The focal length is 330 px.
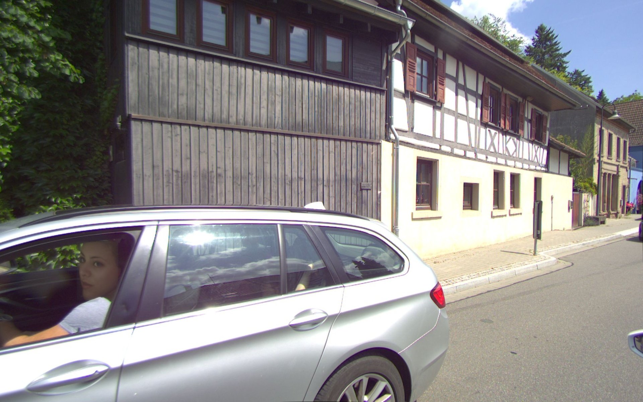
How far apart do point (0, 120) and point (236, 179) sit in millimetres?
3893

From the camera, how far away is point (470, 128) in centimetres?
965

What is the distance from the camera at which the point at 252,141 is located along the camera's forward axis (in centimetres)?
545

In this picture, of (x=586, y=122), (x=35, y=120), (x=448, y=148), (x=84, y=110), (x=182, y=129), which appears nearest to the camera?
(x=182, y=129)

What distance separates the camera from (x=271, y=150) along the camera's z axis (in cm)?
555

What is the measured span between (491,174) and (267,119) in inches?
341

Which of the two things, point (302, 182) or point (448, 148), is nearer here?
point (302, 182)

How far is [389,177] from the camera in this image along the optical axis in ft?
22.7

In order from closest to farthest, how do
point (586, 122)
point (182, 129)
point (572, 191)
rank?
1. point (182, 129)
2. point (572, 191)
3. point (586, 122)

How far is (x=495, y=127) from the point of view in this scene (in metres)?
11.1

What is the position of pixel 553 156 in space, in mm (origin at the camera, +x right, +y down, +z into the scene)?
(11087, -2191, 15938)

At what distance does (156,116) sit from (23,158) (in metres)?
2.74

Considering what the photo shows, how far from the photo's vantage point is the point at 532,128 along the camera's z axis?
1402cm

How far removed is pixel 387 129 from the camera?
709 centimetres

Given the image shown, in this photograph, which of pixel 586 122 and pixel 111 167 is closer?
pixel 111 167

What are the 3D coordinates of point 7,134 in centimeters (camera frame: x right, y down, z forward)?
(-507, -106, 528)

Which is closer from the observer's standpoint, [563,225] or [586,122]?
[563,225]

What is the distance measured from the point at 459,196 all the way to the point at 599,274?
3.32m

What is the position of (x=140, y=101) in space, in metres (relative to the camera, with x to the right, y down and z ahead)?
(-2.60, -1.40, 4.68)

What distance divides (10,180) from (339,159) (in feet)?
18.0

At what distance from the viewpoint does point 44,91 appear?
17.8 feet

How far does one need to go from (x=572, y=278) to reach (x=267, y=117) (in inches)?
259

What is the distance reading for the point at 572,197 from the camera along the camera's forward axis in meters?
18.9
